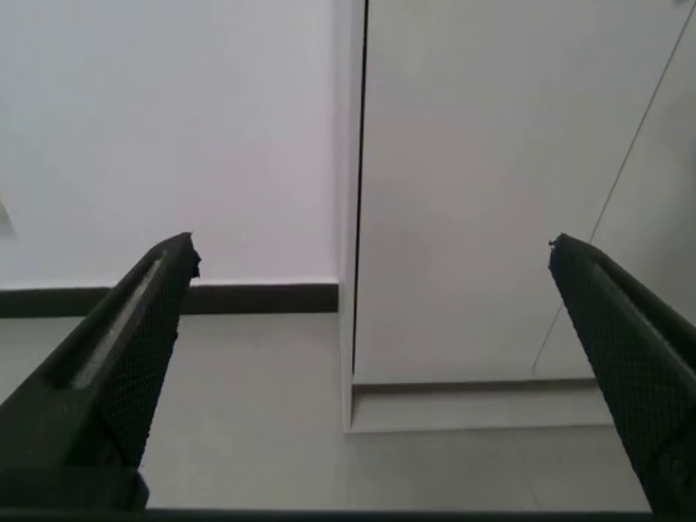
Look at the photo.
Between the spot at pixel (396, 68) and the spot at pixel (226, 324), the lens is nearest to the spot at pixel (396, 68).
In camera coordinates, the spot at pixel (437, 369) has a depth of 536mm.
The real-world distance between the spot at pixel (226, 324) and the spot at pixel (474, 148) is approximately 521mm.
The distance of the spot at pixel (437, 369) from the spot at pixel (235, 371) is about 310mm.
